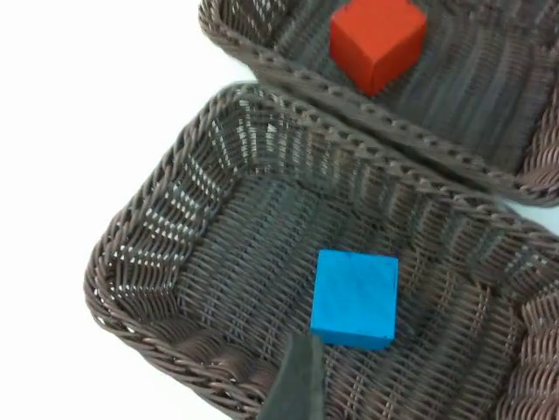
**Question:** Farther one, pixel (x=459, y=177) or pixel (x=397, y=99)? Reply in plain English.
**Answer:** Ranking pixel (x=459, y=177) and pixel (x=397, y=99) by depth, the farther comes out as pixel (x=397, y=99).

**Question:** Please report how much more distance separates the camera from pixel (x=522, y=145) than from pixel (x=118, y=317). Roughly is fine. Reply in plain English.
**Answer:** Pixel (x=522, y=145) is more remote from the camera than pixel (x=118, y=317) by 8 cm.

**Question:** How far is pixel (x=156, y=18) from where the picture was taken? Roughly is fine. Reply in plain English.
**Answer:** Pixel (x=156, y=18) is at a depth of 47 cm.

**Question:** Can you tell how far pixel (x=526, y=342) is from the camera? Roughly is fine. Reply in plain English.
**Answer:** Pixel (x=526, y=342) has a depth from the camera of 35 cm.

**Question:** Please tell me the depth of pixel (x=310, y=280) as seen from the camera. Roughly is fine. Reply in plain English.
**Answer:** In this image, the depth of pixel (x=310, y=280) is roughly 38 cm.

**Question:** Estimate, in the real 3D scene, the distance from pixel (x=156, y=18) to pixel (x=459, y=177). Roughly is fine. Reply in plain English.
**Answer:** Taking depth into account, pixel (x=156, y=18) and pixel (x=459, y=177) are 30 cm apart.

